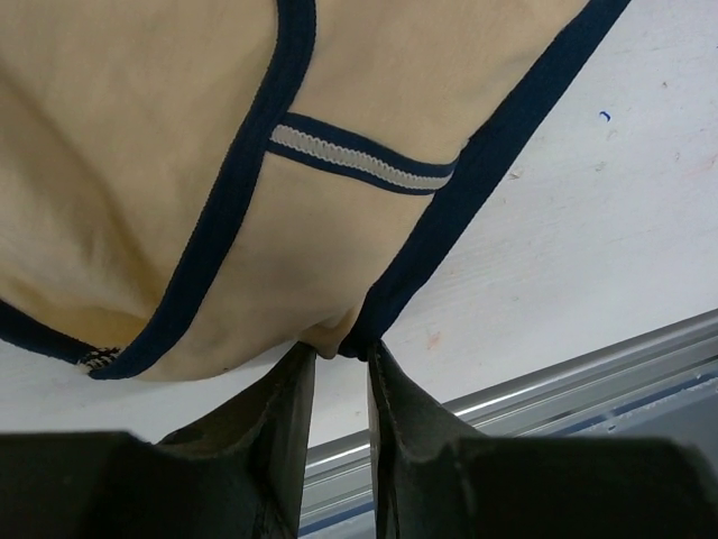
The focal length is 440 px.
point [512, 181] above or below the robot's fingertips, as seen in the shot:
above
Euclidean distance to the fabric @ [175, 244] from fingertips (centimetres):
6.4
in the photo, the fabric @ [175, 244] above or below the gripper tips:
above
